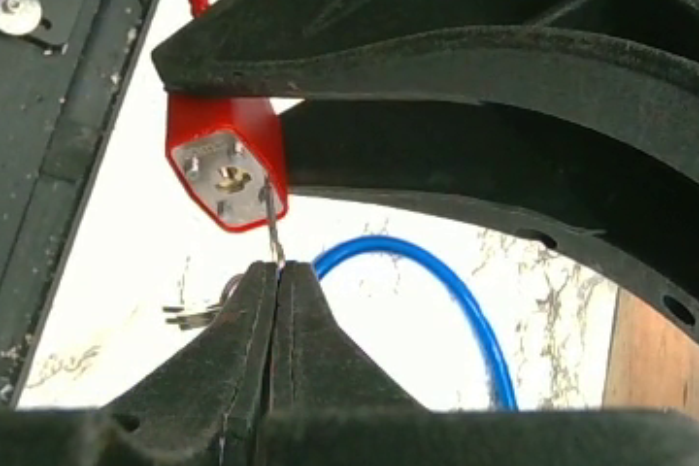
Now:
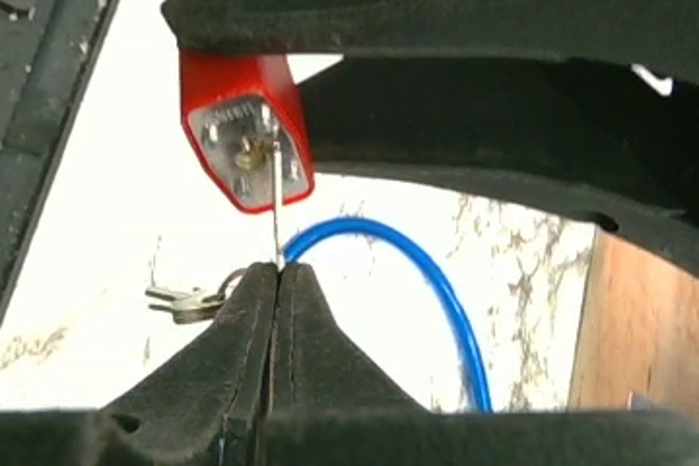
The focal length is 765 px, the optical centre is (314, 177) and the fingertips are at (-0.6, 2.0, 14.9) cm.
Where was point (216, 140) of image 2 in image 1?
[198, 170]
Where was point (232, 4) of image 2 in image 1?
[207, 54]
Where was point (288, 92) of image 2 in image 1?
[261, 127]
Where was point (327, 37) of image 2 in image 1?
[285, 84]
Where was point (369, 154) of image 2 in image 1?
[338, 179]
